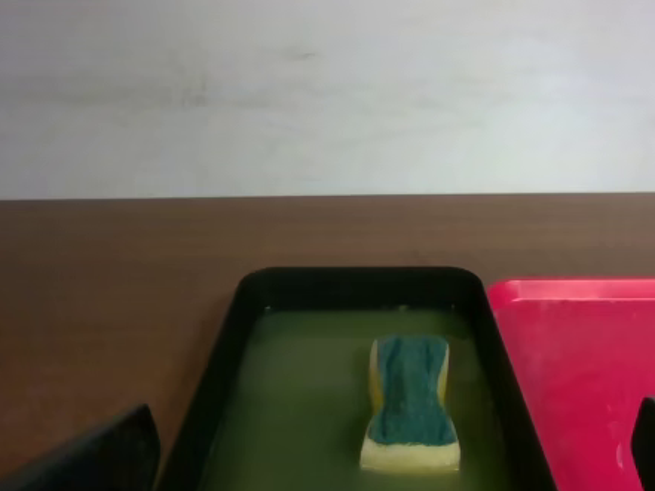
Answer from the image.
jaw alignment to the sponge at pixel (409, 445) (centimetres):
right by 1, then down by 14
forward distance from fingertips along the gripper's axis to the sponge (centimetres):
12
